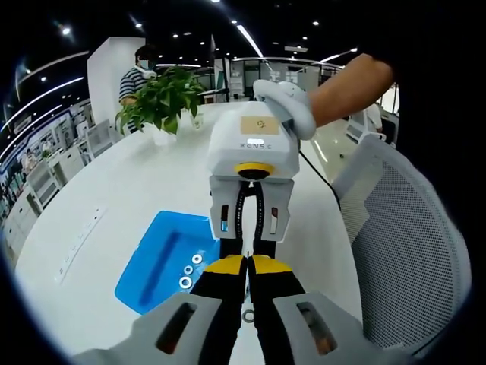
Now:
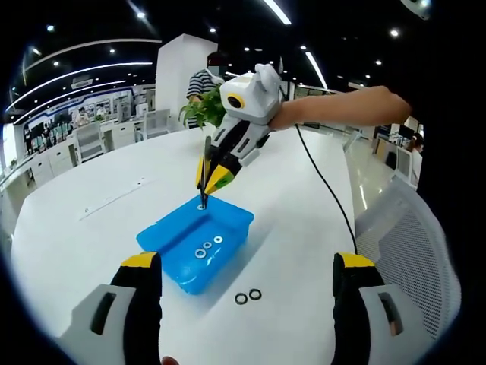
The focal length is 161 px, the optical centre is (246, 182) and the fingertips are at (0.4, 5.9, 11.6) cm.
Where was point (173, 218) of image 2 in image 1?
[143, 251]
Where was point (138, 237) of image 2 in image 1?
[117, 290]
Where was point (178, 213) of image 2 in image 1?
[145, 242]
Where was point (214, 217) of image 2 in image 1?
[182, 234]
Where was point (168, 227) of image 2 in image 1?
[142, 264]
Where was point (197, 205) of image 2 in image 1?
[158, 228]
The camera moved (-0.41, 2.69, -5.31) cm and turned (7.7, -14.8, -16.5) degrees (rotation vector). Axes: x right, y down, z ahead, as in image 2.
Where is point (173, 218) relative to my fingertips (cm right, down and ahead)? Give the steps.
In image 1: (143, 251)
Lens distortion: too large to triangulate
Estimated depth ≈ 25.8 cm
Right of the camera ≈ -12.8 cm
Down from the camera ≈ 6.3 cm
Offset = (right, down, depth) − fingertips = (-12.8, 6.3, 25.8) − (0.4, 5.9, 11.6) = (-13.2, 0.4, 14.2) cm
Is that point where the fingertips would close? no
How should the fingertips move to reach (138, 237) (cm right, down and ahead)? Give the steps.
In image 1: (117, 290)
Lens distortion: too large to triangulate
Estimated depth ≈ 19.4 cm
Right of the camera ≈ -16.4 cm
Down from the camera ≈ 8.3 cm
Offset = (right, down, depth) − fingertips = (-16.4, 8.3, 19.4) − (0.4, 5.9, 11.6) = (-16.8, 2.4, 7.8) cm
Is that point where the fingertips would close? no
